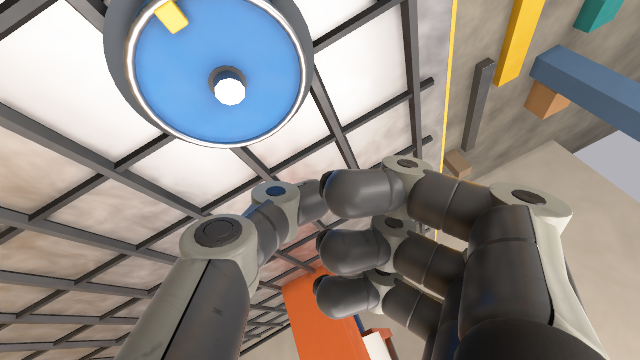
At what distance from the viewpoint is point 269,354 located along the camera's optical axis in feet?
8.90

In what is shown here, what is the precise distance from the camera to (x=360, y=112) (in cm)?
38.6

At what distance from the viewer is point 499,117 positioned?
2.03m

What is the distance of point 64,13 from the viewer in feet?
0.64

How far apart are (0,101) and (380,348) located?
5.258 ft

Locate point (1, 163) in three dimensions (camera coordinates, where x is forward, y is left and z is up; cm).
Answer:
(26.0, 32.5, 1.7)

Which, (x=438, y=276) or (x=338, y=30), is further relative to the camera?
(x=338, y=30)

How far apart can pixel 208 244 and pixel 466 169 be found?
7.432 ft

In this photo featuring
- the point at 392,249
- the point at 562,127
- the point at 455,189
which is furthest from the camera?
the point at 562,127

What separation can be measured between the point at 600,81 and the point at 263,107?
2025 mm

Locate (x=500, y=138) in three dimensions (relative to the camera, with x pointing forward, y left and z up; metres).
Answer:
(2.306, -1.636, 0.376)

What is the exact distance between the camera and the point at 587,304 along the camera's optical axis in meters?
2.06

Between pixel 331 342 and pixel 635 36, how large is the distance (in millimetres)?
2952

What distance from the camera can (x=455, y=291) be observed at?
9.2cm

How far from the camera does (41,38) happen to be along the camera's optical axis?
0.20m

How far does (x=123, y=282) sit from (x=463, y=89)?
187.7cm

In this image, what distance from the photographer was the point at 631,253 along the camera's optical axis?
6.938 ft

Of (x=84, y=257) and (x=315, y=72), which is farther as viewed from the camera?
(x=84, y=257)

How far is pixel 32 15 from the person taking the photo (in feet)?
0.61

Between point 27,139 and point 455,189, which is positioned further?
point 27,139

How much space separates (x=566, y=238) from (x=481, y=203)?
3160 millimetres

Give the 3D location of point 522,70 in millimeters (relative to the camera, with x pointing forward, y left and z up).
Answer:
(1683, -1339, 724)

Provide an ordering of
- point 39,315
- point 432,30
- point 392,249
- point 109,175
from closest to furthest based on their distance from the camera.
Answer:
1. point 392,249
2. point 109,175
3. point 432,30
4. point 39,315
